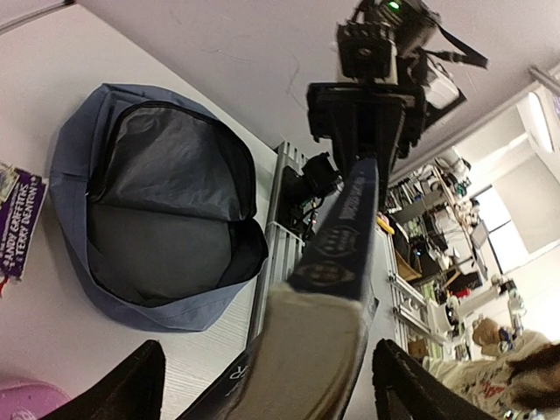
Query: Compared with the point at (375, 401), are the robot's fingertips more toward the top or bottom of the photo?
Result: top
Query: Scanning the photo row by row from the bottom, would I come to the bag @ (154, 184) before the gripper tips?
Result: no
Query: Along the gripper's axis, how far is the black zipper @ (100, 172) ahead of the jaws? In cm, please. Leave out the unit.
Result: 28.1
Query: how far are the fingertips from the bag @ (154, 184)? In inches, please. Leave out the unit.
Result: 14.5
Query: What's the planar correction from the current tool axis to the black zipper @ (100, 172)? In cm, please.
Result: left by 23.7, then down by 2.8
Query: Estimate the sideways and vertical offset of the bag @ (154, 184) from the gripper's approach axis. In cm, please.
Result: left by 17.3, then down by 6.2
